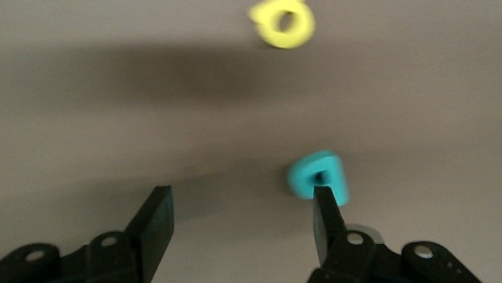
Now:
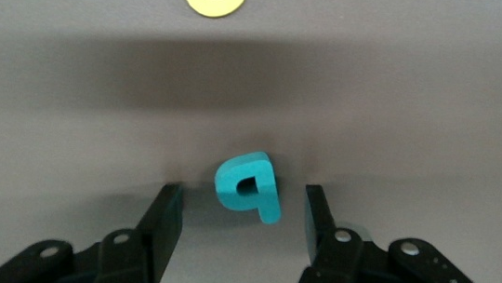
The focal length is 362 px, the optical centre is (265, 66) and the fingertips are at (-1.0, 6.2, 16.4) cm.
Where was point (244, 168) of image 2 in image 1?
[316, 164]
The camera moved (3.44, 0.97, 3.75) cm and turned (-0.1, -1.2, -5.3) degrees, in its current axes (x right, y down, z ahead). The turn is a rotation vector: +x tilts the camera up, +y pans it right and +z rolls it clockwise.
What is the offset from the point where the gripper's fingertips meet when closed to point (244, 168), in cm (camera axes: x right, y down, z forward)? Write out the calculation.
In image 1: (316, 164)
Lens distortion: small
Without the rotation = (316, 164) rotated by (0.1, 1.2, 5.3) degrees = (314, 168)
Disparity in x = 314 - 244 = 70 px
Pixels from centre = 314 - 265 = 49 px
Depth = (focal length · move right - pixels from centre · move ahead) / disparity = (362 · 3.44 - 49 · 3.75) / 70 = (1245.28 - 183.75) / 70 = 1061.53 / 70 = 15.2 cm
Right of the camera = (x - centre x) · depth / focal length = (244 - 265) · 15.2 / 362 = -0.9 cm
Down from the camera = (y - centre y) · depth / focal length = (168 - 66) · 15.2 / 362 = 4.3 cm
Offset = (right, down, depth) - fingertips = (-0.9, 4.3, 15.2) - (-1.0, 6.2, 16.4) = (0.1, -1.9, -1.2) cm
Between the fingers? no
